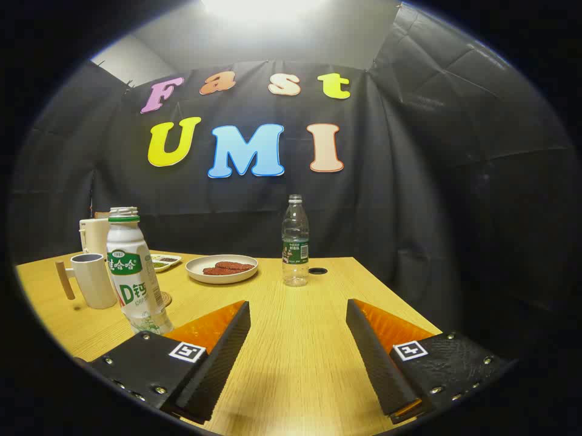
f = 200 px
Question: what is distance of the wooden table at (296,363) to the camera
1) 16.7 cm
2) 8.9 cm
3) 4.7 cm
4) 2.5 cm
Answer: 1

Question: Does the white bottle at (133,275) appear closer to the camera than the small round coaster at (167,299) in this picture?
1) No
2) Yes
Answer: 2

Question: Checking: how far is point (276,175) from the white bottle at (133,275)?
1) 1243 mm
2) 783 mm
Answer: 2

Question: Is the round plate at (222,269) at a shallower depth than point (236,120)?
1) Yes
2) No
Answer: 1

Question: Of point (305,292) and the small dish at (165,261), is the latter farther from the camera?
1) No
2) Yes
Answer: 2

